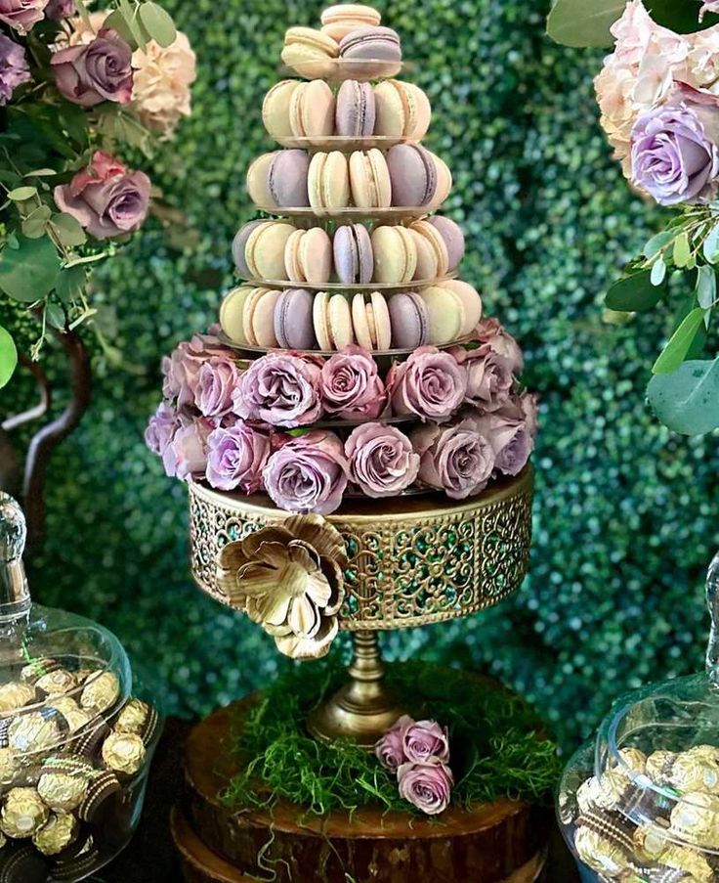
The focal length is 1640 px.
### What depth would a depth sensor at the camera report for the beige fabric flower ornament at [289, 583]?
roughly 119.0cm

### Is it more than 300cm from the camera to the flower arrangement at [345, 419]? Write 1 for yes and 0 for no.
0

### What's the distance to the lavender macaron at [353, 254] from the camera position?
roughly 119.2cm

